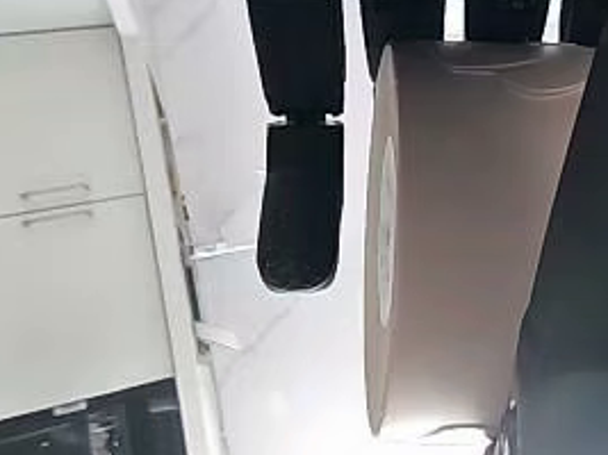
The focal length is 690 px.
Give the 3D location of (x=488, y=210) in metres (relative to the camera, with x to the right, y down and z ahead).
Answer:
(0.026, -0.002, 0.096)

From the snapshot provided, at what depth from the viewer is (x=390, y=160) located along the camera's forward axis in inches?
4.30

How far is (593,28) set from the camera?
0.380 ft

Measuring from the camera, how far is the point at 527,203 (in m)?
0.095

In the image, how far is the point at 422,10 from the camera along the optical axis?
11.8 cm

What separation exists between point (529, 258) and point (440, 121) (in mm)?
25

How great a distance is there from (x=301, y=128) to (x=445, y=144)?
56mm

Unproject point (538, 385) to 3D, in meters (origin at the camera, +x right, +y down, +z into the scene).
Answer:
(0.026, 0.018, 0.076)

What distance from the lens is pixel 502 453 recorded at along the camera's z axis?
0.096m

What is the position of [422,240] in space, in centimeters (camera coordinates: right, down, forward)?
(1.6, 0.2, 9.7)

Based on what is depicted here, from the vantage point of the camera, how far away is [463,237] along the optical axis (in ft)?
0.314

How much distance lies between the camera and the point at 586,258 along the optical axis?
0.065 m

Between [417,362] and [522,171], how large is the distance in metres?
0.031

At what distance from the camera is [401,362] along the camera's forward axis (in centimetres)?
10.0

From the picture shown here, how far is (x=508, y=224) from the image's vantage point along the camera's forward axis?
0.095m
